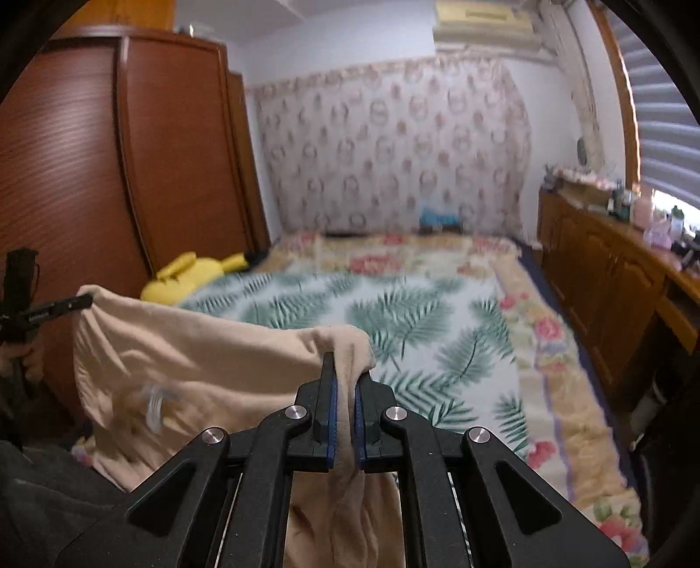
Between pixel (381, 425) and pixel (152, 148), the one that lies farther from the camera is pixel (152, 148).
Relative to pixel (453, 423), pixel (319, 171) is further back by 190.5 cm.
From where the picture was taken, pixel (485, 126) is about 154.7 cm away.
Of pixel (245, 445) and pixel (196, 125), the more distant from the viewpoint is pixel (196, 125).
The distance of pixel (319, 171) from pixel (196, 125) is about 126.4 cm.
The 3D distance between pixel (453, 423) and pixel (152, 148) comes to 129.5 cm.
